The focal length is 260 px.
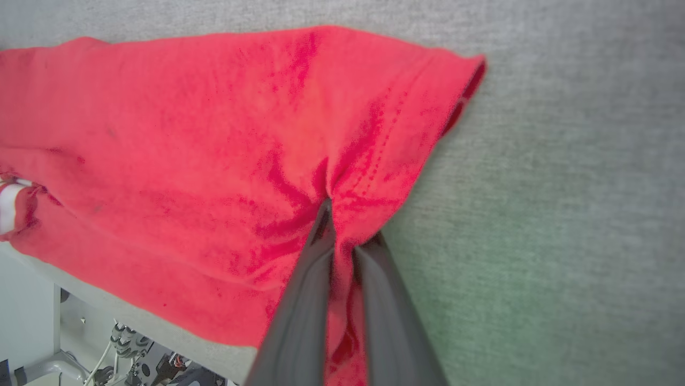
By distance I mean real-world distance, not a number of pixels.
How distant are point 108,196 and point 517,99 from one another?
0.686 feet

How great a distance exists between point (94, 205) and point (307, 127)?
153 millimetres

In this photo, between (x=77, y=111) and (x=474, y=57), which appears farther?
(x=77, y=111)

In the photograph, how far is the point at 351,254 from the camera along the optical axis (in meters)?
0.08

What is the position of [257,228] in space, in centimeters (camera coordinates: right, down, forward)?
(-3.7, 1.7, 11.6)

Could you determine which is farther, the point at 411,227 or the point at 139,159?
the point at 139,159

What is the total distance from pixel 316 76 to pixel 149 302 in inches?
6.14

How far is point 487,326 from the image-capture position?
90 millimetres

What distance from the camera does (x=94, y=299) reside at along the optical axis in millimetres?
198

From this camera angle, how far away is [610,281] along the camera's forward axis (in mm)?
75

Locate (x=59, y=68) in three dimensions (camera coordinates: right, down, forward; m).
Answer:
(-0.173, -0.075, 0.149)

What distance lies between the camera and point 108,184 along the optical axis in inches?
5.97

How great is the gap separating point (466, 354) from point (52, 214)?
0.909 ft

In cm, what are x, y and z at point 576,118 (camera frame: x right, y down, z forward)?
(6.9, -2.1, 7.4)

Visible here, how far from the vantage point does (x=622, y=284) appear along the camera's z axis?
0.244 feet

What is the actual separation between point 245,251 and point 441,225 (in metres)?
0.09

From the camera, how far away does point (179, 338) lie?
0.541 feet

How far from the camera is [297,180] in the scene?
10.3cm

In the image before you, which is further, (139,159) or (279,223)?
(139,159)

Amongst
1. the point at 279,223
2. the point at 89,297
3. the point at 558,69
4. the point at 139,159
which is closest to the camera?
the point at 558,69

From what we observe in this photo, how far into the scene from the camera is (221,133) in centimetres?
11.4

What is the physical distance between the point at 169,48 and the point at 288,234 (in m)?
0.10

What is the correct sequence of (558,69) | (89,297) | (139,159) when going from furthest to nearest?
(89,297) → (139,159) → (558,69)
